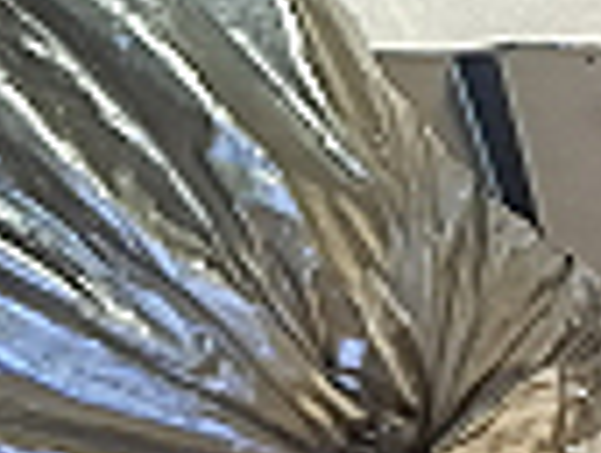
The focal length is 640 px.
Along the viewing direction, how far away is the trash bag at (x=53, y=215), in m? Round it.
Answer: 0.14 m
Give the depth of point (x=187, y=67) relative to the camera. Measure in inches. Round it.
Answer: 6 in
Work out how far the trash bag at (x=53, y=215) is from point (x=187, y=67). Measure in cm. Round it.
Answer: 4 cm
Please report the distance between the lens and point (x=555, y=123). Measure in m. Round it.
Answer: 0.56 m
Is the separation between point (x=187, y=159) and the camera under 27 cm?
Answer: yes
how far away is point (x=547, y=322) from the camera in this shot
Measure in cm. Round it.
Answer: 15 cm
